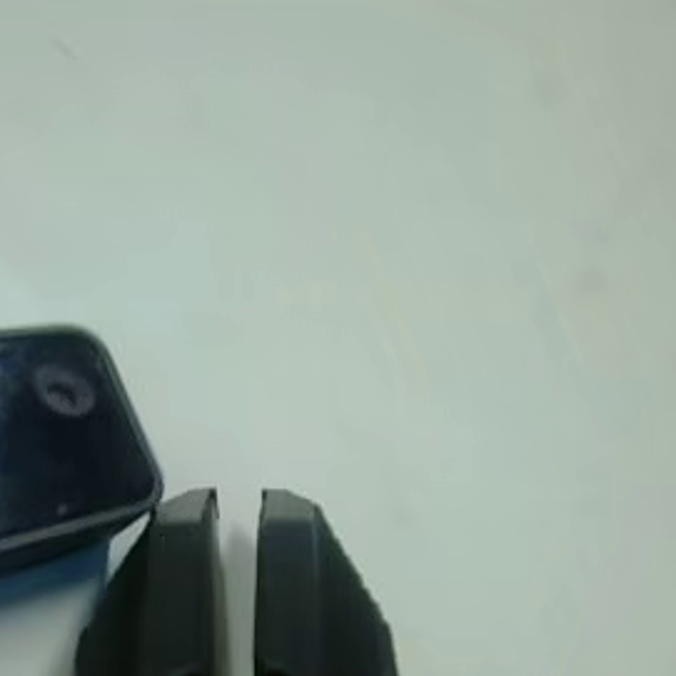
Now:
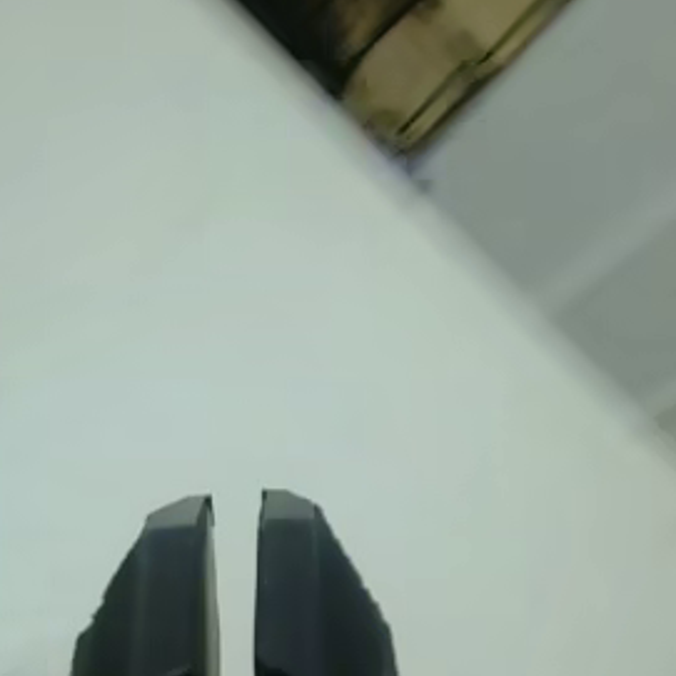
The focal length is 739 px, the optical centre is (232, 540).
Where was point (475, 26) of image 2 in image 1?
out of view
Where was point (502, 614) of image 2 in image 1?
[450, 53]
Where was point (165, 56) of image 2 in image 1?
out of view
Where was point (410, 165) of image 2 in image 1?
out of view
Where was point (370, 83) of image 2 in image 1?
out of view
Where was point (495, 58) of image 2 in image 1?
out of view
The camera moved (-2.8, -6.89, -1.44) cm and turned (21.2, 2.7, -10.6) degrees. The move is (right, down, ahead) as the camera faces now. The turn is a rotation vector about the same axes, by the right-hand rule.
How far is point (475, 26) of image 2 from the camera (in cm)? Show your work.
In image 1: out of view, so can't triangulate
Depth by eye ~ 207.5 cm
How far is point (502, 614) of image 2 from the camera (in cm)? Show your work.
In image 1: (450, 53)
Lens distortion: small
With the camera's turn undone = (450, 53) rotated by (-21.2, -2.7, 10.6) degrees = (435, 419)
Parallax in y = 419 - 614 = -195 px
Pixels from centre = 419 - 540 = -121 px
Depth = (focal length * move down - pixels from centre * move ahead) / parallax = (739 * (-6.89) - (-121) * (-1.44)) / (-195) = (-5091.71 - 174.24) / (-195) = -5265.95 / (-195) = 27.0 cm
